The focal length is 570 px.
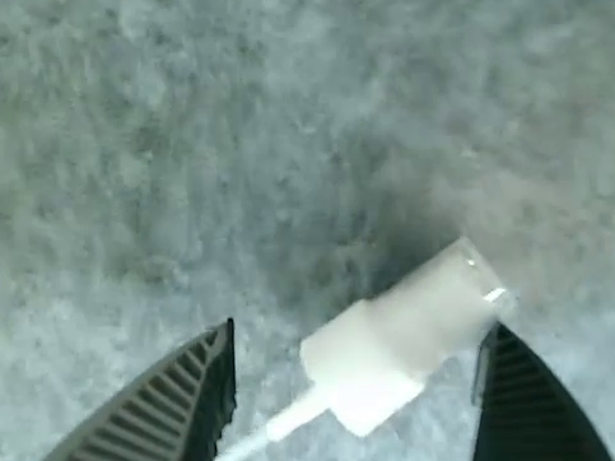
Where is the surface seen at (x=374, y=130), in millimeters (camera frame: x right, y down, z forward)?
(15, -22, 124)

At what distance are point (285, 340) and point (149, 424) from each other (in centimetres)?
5.8

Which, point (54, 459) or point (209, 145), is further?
point (209, 145)

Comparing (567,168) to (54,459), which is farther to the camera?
(567,168)

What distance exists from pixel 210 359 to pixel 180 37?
0.065 m

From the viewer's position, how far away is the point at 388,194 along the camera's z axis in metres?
0.130

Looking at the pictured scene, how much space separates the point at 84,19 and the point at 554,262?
0.116 m

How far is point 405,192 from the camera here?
0.425 ft

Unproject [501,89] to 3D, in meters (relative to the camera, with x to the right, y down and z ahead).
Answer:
(0.041, -0.029, 0.122)

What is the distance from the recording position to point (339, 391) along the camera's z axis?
115mm

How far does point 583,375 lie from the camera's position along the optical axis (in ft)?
0.486

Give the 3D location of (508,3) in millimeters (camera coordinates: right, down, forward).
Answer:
(40, -45, 115)

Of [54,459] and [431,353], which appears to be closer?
[54,459]

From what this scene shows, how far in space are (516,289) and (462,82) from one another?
0.052m

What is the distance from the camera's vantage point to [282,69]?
119 millimetres

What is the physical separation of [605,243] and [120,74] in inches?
4.52

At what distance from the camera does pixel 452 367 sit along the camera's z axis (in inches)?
5.76

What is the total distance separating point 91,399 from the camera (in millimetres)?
149

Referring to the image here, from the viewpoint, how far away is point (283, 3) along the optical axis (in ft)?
0.377

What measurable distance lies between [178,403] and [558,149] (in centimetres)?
9.4

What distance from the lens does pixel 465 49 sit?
4.67 inches
